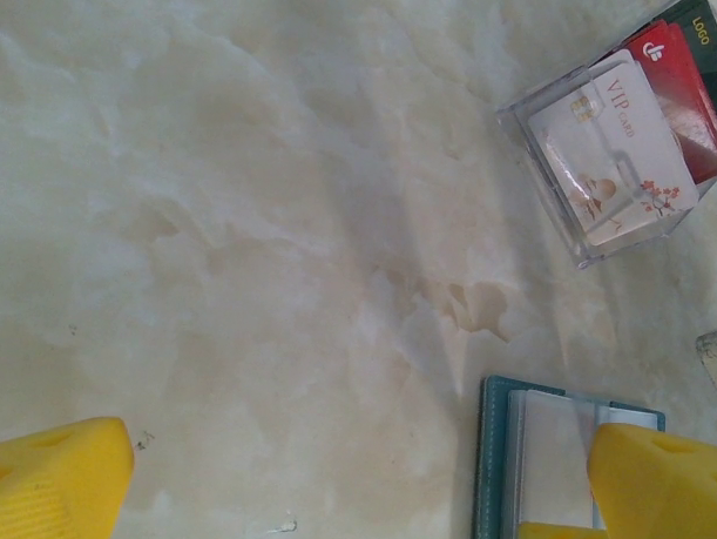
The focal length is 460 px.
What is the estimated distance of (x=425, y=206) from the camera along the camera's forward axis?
21.5 centimetres

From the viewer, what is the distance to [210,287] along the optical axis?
15.4 centimetres

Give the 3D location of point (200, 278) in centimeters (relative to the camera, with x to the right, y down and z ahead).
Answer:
(-5.3, 0.3, 15.3)

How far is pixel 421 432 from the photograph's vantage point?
192 millimetres

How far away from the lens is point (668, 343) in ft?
1.06

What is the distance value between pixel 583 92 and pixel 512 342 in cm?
13.7

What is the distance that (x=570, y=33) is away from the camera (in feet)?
1.05

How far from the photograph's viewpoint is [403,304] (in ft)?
0.65

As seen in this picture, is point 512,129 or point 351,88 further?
point 512,129

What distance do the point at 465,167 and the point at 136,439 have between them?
187 mm

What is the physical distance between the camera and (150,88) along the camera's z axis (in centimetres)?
15.5

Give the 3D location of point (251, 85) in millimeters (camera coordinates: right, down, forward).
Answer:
(-41, -70, 176)

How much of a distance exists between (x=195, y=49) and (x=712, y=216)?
1.471 feet

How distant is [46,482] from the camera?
0.07m

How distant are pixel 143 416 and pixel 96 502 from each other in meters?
0.06

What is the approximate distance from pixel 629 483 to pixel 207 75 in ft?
0.56

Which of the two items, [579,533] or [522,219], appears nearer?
[579,533]

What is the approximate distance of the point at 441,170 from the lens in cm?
22.6

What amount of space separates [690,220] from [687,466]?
389 mm

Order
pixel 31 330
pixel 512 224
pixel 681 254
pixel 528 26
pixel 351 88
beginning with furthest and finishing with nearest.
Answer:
pixel 681 254, pixel 528 26, pixel 512 224, pixel 351 88, pixel 31 330

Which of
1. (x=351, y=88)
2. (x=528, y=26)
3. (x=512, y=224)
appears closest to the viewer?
(x=351, y=88)

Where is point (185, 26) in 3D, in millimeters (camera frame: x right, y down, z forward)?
(-62, -87, 165)

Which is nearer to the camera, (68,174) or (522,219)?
(68,174)
